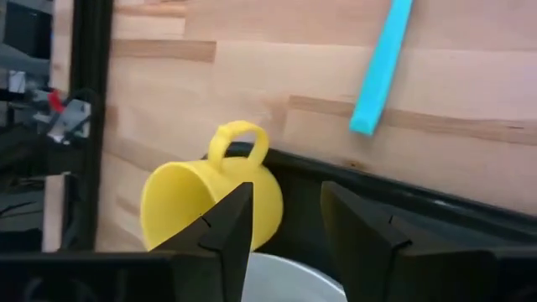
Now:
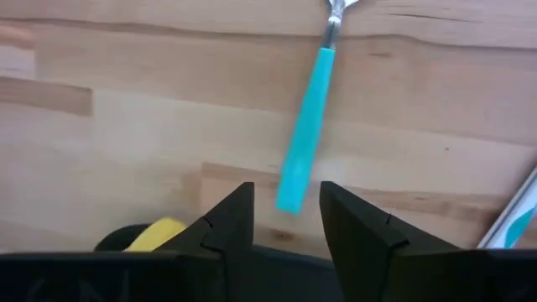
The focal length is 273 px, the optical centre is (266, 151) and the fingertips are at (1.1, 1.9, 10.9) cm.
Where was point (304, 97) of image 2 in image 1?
[383, 31]
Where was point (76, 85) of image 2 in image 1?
[207, 39]
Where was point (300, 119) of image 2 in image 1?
[378, 51]
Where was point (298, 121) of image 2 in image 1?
[375, 53]
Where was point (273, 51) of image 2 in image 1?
out of view
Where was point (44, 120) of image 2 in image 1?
[182, 69]
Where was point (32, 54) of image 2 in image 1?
[183, 21]
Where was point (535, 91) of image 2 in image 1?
out of view
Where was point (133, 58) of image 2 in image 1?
[250, 13]
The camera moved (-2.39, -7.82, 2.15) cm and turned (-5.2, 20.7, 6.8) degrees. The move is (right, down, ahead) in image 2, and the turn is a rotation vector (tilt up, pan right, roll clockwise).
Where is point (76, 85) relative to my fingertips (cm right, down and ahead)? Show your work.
In image 1: (207, 39)
Lens distortion: small
With the camera's turn undone = (207, 39) rotated by (5.2, -20.7, -6.8) degrees = (65, 1)
Parallax in y = 1 - 85 = -84 px
Pixels from centre = 1 - 151 = -150 px
Depth = (focal length * move down - pixels from centre * move ahead) / parallax = (273 * (-7.82) - (-150) * 2.15) / (-84) = (-2134.86 - (-322.5)) / (-84) = -1812.36 / (-84) = 21.6 cm
Right of the camera ~ -15.3 cm
Down from the camera ~ -5.3 cm
From the fingertips = (right, down, depth) - fingertips = (-15.3, -5.3, 21.6) - (1.1, 1.9, 10.9) = (-16.4, -7.2, 10.7) cm
Between the fingers? no
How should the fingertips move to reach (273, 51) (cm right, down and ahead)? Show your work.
In image 1: out of view, so can't triangulate
Depth ~ 18.4 cm
Right of the camera = (x - centre x) * depth / focal length = (273 - 266) * 18.4 / 273 = 0.5 cm
Down from the camera = (y - centre y) * depth / focal length = (51 - 151) * 18.4 / 273 = -6.7 cm
From the fingertips = (right, down, depth) - fingertips = (0.5, -6.7, 18.4) - (1.1, 1.9, 10.9) = (-0.6, -8.6, 7.5) cm
Between the fingers? no
